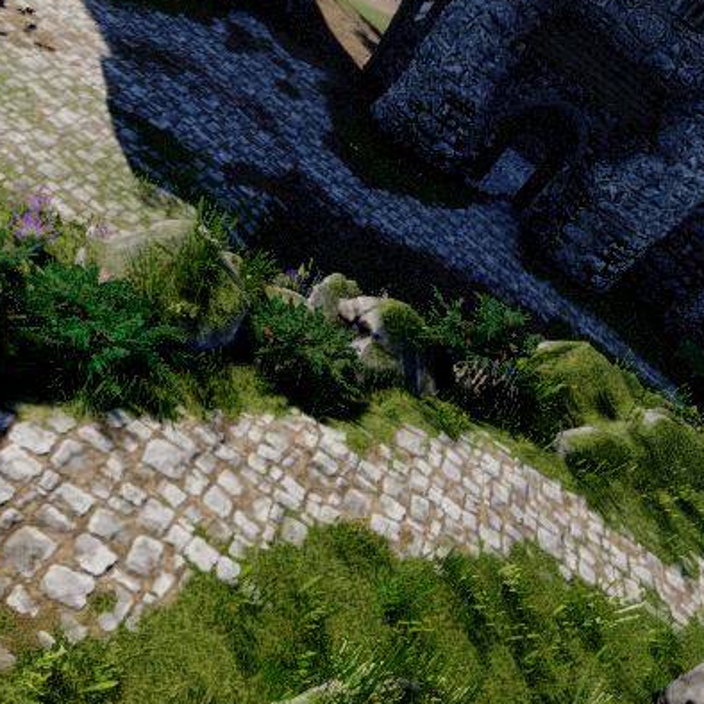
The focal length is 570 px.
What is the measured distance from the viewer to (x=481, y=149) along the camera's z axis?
23.4 meters

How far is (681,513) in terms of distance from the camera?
11820 millimetres

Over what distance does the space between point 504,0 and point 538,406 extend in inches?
595

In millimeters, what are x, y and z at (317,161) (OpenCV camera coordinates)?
(-1163, -6047, 18497)

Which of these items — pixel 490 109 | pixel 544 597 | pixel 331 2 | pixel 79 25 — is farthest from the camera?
pixel 331 2

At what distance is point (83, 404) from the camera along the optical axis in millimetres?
5941

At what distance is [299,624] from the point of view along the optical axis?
235 inches

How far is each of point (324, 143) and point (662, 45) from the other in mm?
11735

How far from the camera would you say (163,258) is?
8.29 m

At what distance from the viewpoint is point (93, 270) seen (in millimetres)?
6982

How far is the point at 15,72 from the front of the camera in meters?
12.8

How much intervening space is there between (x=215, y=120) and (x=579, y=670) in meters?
15.5

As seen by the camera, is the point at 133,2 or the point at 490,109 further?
the point at 490,109

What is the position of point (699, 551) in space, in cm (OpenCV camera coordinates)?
(669, 388, 1131)

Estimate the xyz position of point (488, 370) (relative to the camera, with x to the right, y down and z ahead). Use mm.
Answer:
(2535, 374, 10877)

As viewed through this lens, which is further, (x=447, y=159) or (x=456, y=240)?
(x=447, y=159)

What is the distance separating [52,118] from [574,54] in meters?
17.0

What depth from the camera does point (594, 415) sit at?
1263cm

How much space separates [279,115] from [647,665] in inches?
702

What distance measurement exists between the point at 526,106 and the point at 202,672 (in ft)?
73.6

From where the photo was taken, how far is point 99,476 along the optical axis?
5610mm

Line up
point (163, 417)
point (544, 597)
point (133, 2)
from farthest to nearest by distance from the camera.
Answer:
point (133, 2), point (544, 597), point (163, 417)

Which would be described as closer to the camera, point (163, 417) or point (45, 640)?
point (45, 640)
